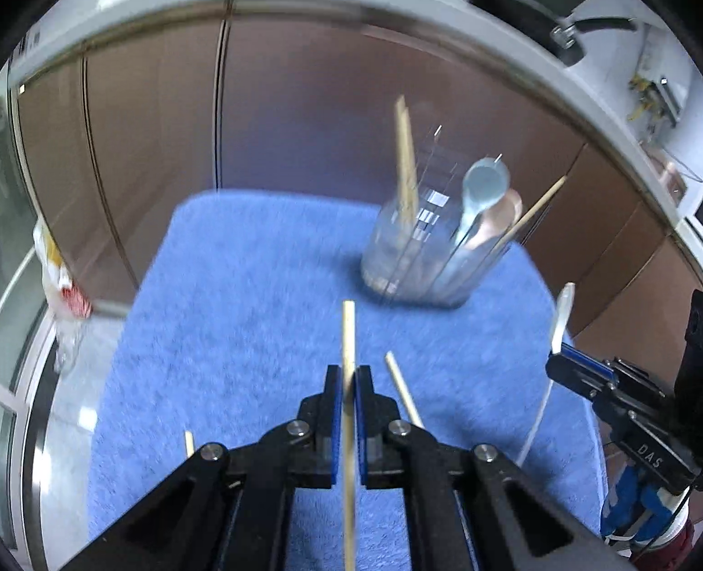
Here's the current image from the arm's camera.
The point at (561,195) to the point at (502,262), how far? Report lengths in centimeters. 19.0 centimeters
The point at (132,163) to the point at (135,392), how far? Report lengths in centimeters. 36.2 centimeters
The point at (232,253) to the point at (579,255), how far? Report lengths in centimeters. 70.6 centimeters
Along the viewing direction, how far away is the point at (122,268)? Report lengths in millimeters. 478 millimeters
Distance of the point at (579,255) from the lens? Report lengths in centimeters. 49.7 centimeters
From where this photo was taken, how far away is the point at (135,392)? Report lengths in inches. 6.7 inches
